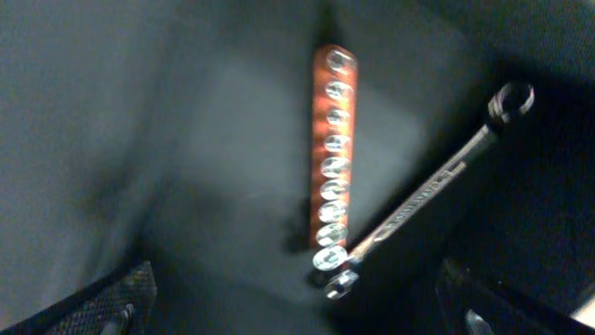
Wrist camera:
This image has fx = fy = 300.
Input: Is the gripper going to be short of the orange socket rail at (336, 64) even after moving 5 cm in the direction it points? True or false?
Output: True
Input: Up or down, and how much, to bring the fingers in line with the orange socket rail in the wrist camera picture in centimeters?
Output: Up by 5 cm
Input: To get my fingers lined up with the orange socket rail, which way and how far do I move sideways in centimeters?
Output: Right by 2 cm
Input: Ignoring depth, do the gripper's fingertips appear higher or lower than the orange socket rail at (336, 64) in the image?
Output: Lower
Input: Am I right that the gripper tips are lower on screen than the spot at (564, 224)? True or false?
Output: True
